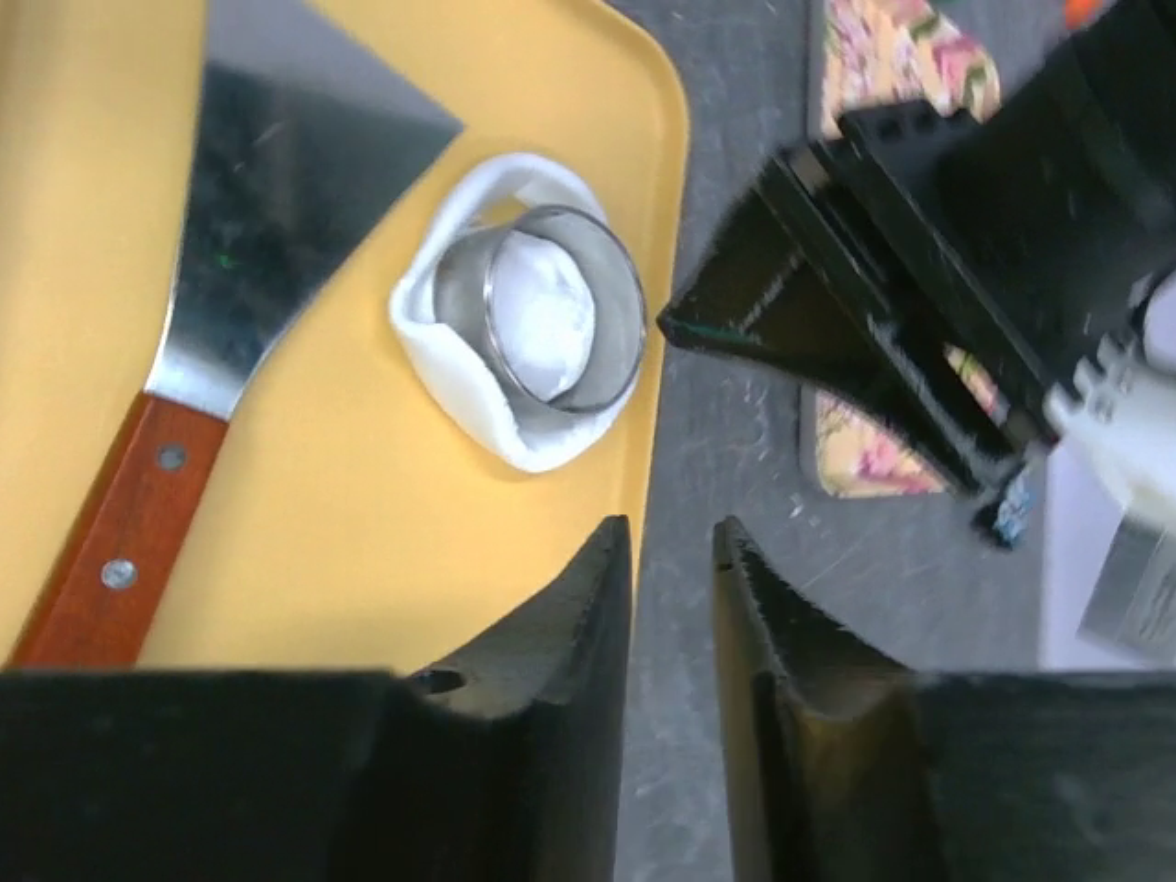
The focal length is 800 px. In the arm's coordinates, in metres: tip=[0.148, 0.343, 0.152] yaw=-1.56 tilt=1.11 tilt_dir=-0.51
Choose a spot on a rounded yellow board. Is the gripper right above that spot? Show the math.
Rounded yellow board: at (372, 541)
Spot straight below the gripper: (347, 496)
Offset right in the picture ≈ 0.009 m
Offset up in the picture ≈ -0.014 m
Picture right, in the arm's axes = (cos(yaw), sin(yaw)) = (cos(-1.56), sin(-1.56)) = (0.011, -1.000)
Picture up, in the arm's axes = (-sin(yaw), cos(yaw)) = (1.000, 0.011)
Move = offset right × picture right + offset up × picture up = 0.009 × (0.011, -1.000) + (-0.014) × (1.000, 0.011) = (-0.014, -0.009) m
New position = tip + move = (0.148, 0.343) + (-0.014, -0.009) = (0.134, 0.334) m
Distance to move = √((-0.014)² + (-0.009)²) = 0.017 m
Lined up (within 0.02 m)? 0.017 < 0.02, so yes
